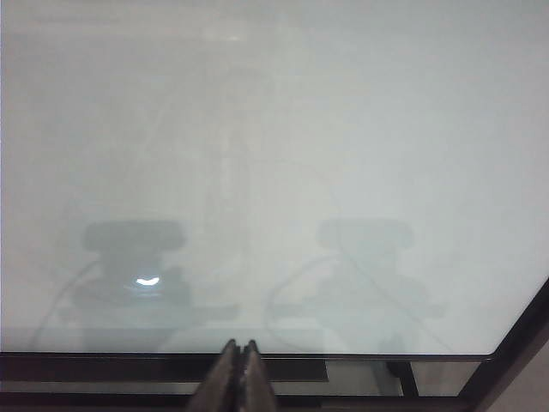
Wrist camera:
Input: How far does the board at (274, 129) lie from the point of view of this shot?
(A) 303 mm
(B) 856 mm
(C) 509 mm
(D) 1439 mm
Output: A
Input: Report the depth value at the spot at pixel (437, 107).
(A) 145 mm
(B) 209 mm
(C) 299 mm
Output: C
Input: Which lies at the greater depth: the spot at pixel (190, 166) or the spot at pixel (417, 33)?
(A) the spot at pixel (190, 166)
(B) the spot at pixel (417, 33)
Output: A
